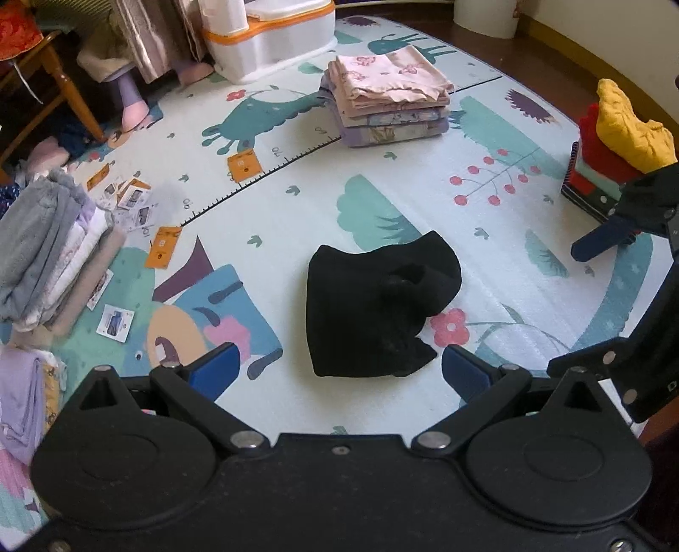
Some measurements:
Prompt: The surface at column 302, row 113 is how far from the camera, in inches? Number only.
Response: 25.6

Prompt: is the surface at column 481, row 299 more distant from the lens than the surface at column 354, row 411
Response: Yep

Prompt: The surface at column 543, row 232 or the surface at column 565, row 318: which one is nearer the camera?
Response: surface at column 565, row 318

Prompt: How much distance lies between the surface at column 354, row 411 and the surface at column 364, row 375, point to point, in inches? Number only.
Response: 2.7

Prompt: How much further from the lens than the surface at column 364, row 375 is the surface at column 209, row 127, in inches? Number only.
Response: 12.6

